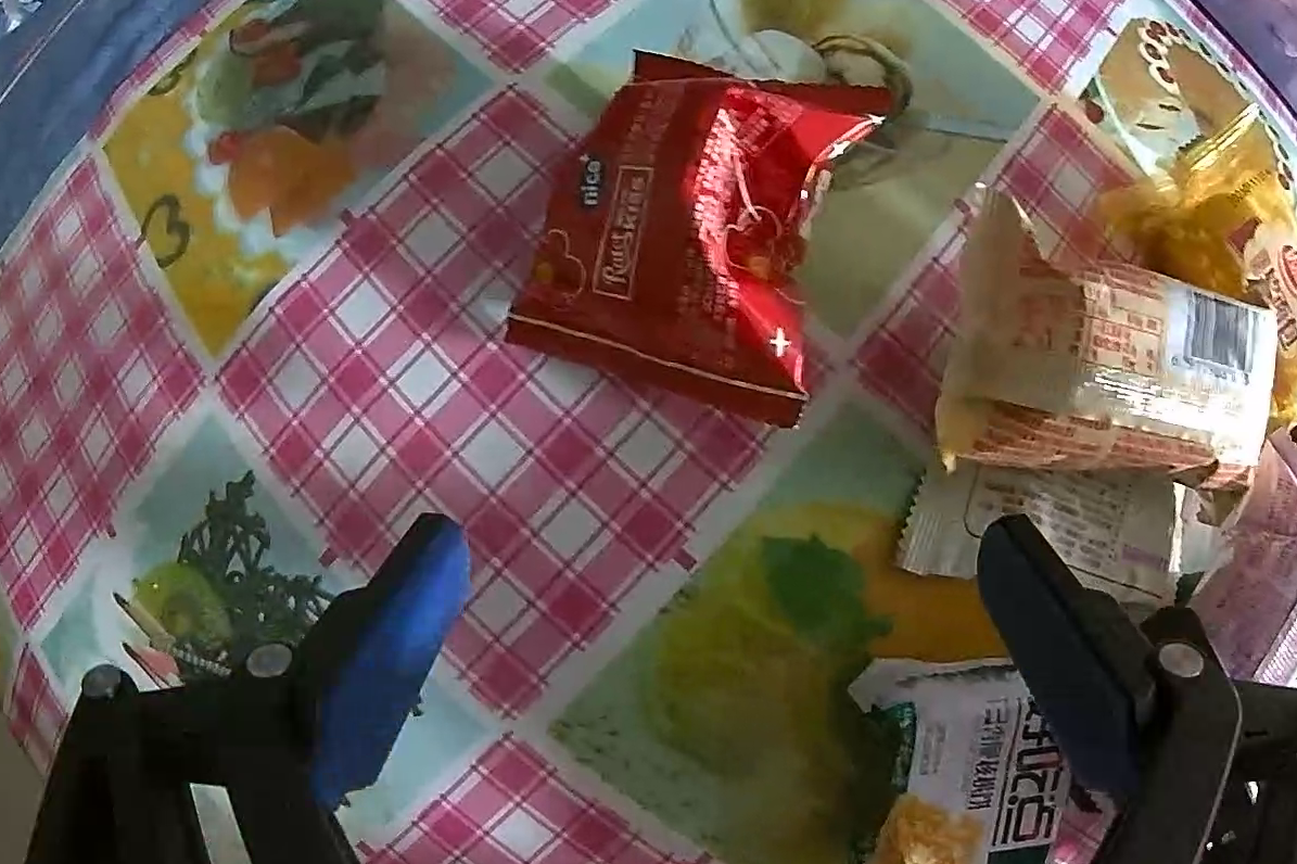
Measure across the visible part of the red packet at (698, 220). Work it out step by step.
Physical span ≈ 6.9 cm
Opposite edges: (648, 384), (743, 79)
Span in the image = √((743 - 648)² + (384 - 79)²) = 319 px
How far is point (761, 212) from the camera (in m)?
0.148
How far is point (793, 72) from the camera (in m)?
0.186
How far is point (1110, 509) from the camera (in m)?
0.146
